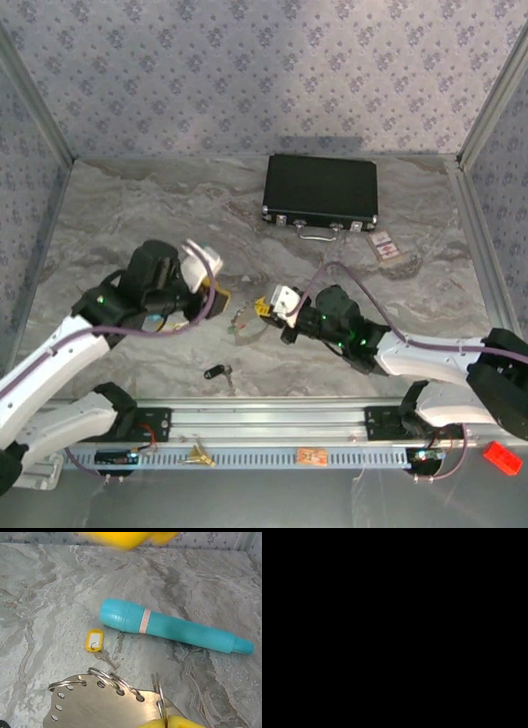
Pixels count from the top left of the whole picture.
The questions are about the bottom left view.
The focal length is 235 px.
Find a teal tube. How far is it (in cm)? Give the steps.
Position in the image: (168, 625)
Edges: (100, 610), (253, 646)
Size in the image = sqrt((253 - 100)^2 + (646 - 610)^2) = 157 px
True size ≈ 23.2 cm
Depth = focal length * true size / size in the image = 235 * 23.2 / 157 = 34.7 cm
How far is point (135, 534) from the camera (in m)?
0.081
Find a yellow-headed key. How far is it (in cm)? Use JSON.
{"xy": [94, 642], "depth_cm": 32.1}
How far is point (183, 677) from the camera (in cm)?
31.0
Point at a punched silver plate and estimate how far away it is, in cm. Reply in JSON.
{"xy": [79, 716], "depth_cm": 10.8}
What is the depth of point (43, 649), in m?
0.300
